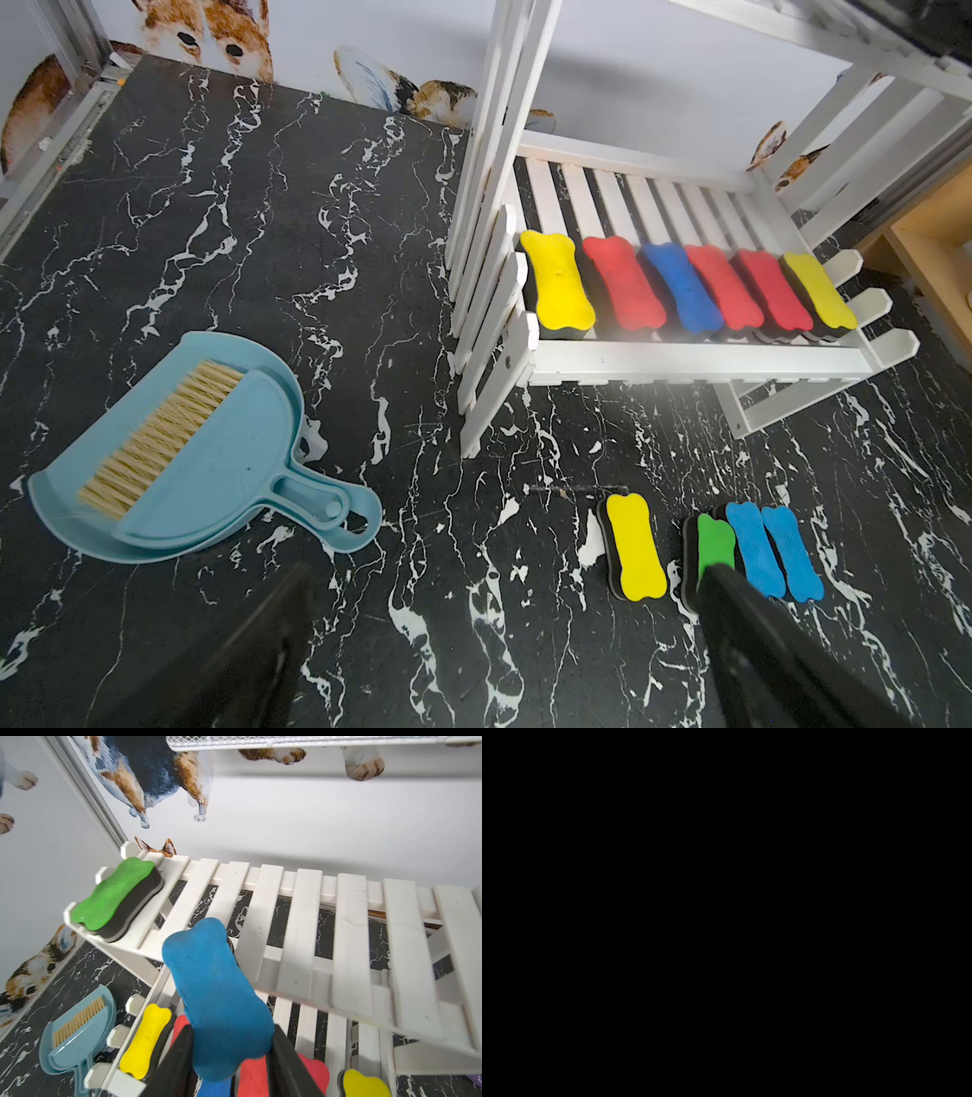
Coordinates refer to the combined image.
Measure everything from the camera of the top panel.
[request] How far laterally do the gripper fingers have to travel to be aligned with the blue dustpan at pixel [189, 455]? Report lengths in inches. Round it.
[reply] 8 in to the left
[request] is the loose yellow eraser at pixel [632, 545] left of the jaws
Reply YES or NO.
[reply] NO
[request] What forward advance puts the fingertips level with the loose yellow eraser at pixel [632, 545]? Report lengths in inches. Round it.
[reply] ~6 in
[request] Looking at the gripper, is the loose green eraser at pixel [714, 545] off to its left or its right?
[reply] right
